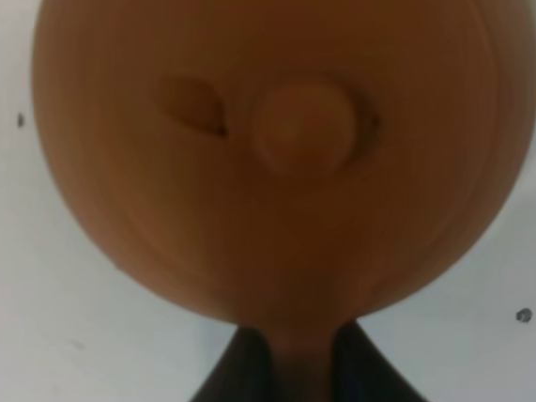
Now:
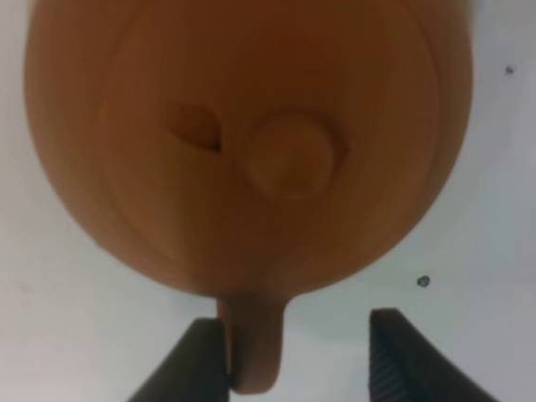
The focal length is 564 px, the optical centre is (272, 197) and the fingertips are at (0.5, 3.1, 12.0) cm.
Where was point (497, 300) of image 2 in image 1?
out of view
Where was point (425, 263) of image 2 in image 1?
[524, 294]
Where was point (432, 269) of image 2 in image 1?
[534, 301]
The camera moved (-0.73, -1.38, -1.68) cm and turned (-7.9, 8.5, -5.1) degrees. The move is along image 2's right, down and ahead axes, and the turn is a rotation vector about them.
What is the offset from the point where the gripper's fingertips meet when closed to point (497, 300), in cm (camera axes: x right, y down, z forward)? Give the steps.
Match in image 1: out of view, so can't triangulate
Depth ≈ 20.7 cm
Right of the camera = (x − centre x) × depth / focal length = (497 − 272) × 20.7 / 564 = 8.3 cm
Down from the camera = (y − centre y) × depth / focal length = (300 − 197) × 20.7 / 564 = 3.8 cm
From the fingertips = (right, down, depth) − fingertips = (8.3, 3.8, 20.7) − (0.5, 3.1, 12.0) = (7.8, 0.7, 8.7) cm
Is that point where the fingertips would close? no
